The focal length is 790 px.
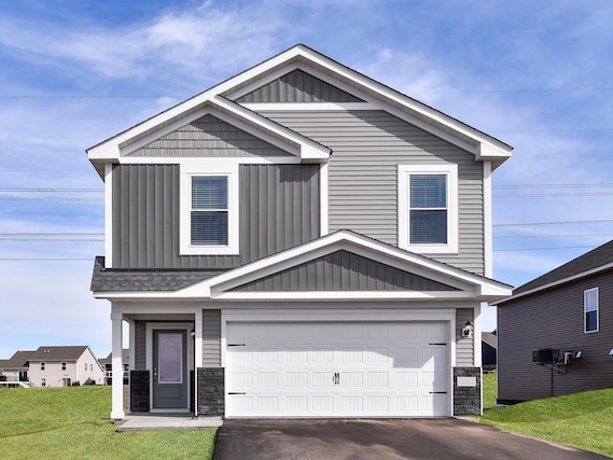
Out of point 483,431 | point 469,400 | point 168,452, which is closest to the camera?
point 168,452

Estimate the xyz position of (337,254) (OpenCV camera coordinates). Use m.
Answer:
(0.62, 0.49, 15.65)

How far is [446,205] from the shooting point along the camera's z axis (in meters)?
17.3

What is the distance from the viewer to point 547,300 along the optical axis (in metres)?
27.7

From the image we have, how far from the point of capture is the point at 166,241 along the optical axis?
16616 millimetres

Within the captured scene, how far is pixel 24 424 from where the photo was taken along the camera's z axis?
845 inches

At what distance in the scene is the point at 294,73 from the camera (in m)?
17.9

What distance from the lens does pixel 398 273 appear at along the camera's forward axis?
15743mm

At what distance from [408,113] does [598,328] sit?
10.7 m

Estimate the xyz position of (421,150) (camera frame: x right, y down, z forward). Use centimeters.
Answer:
(256, -177, 1754)

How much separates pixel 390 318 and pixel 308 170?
3633 mm

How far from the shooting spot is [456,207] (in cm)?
1724

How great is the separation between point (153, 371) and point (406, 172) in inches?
281

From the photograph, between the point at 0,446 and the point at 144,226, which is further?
the point at 144,226

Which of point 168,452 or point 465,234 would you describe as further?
point 465,234

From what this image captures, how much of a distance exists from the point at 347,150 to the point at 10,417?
1393 cm

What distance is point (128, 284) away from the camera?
15.5 meters

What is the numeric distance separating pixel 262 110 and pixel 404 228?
4155mm

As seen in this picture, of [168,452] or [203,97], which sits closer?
[168,452]

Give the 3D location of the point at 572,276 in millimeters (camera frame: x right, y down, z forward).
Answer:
(8487, 1477, 25237)

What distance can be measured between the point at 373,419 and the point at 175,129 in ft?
24.1

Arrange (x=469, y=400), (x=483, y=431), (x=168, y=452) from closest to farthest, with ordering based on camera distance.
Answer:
(x=168, y=452)
(x=483, y=431)
(x=469, y=400)

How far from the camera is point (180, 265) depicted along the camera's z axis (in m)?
16.5
